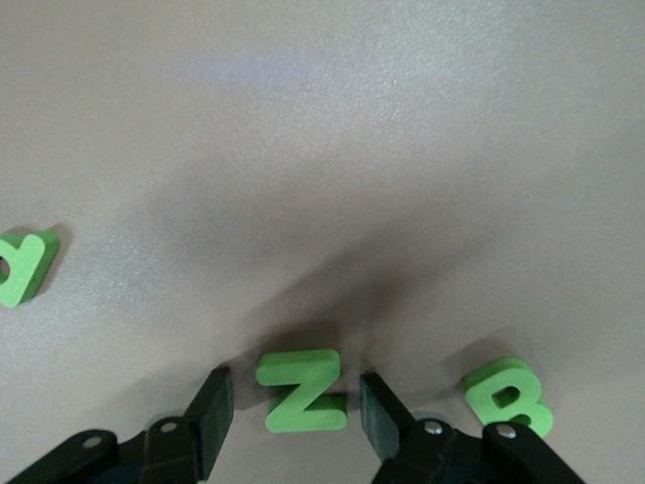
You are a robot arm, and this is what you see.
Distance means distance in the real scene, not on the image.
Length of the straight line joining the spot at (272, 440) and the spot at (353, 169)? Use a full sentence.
As the crow flies, the spot at (272, 440) to the spot at (353, 169) is 113mm.

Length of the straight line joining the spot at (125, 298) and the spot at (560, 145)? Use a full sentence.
As the crow flies, the spot at (125, 298) to the spot at (560, 145) is 163mm.

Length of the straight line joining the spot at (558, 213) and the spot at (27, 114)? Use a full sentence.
As the crow flies, the spot at (558, 213) to the spot at (27, 114) is 185mm.

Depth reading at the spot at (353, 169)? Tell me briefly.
Measured from the camera, the spot at (353, 169) is 131mm away.

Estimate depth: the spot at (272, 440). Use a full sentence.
In this image, the depth of the spot at (272, 440) is roughly 158mm.

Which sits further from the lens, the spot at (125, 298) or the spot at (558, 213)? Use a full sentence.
From the camera's viewpoint, the farther of the spot at (558, 213) and the spot at (125, 298) is the spot at (125, 298).

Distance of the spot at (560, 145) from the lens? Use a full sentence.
The estimated depth of the spot at (560, 145) from the camera is 123mm.

